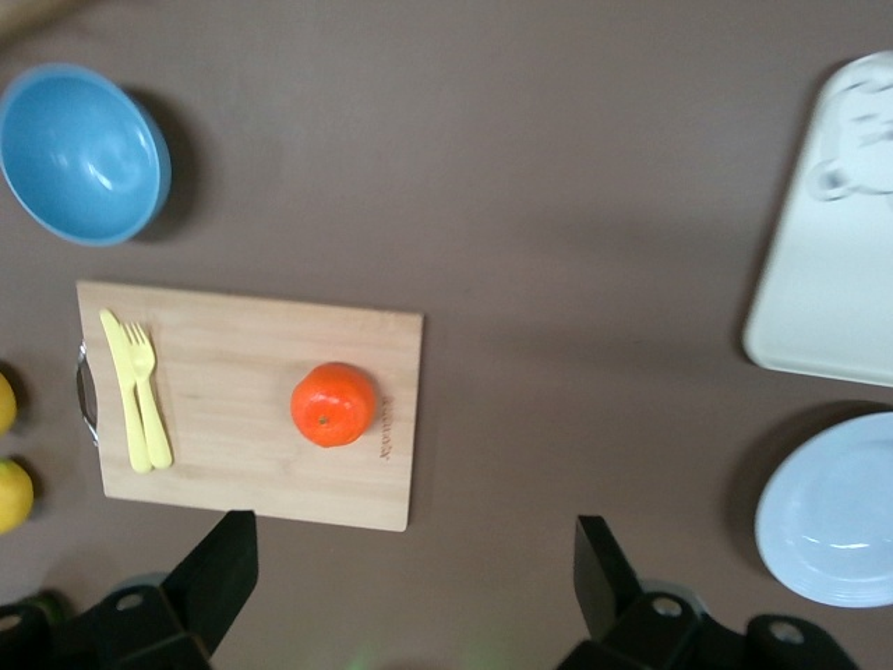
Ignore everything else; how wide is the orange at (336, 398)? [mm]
About 77mm across.
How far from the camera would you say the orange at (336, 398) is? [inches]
About 19in from the camera.
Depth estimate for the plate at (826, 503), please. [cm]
It's roughly 54cm from the lens.
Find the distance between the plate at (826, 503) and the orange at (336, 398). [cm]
Straight line: 50cm.
